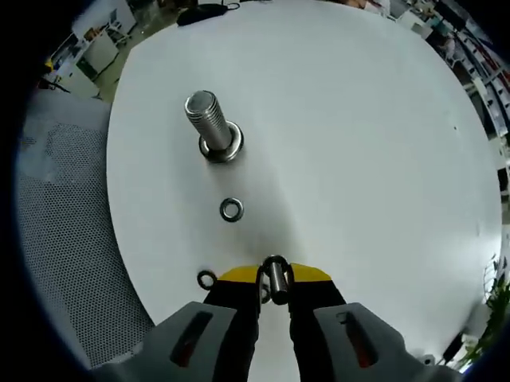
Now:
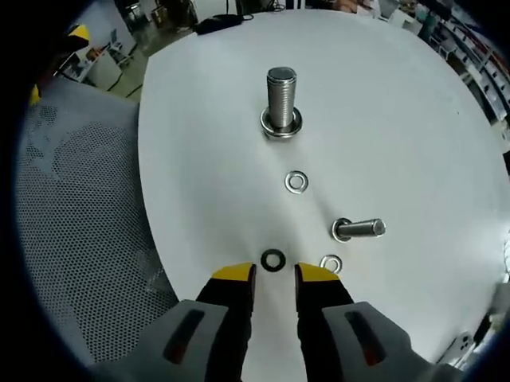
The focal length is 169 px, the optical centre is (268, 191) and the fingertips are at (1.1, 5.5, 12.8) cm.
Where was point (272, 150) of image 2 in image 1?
[213, 173]
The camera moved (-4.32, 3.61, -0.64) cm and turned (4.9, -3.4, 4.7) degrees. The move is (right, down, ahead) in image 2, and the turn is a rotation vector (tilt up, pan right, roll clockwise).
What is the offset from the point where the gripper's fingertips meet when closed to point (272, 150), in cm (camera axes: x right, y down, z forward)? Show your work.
In image 1: (213, 173)
Lens distortion: small
With the camera's turn undone = (213, 173) rotated by (-4.9, 3.4, -4.7) degrees = (223, 192)
Disparity in x = 223 − 272 = -49 px
Pixels from centre = 223 − 268 = -45 px
Depth = (focal length × move right − pixels from centre × move ahead) / disparity = (169 × (-4.32) − (-45) × (-0.64)) / (-49) = (-730.08 − 28.8) / (-49) = -758.88 / (-49) = 15.5 cm
Right of the camera = (x − centre x) × depth / focal length = (272 − 268) × 15.5 / 169 = 0.4 cm
Down from the camera = (y − centre y) × depth / focal length = (150 − 191) × 15.5 / 169 = -3.8 cm
Offset = (right, down, depth) − fingertips = (0.4, -3.8, 15.5) − (1.1, 5.5, 12.8) = (-0.7, -9.3, 2.7) cm
If I closed now, would that point be between the fingertips? no
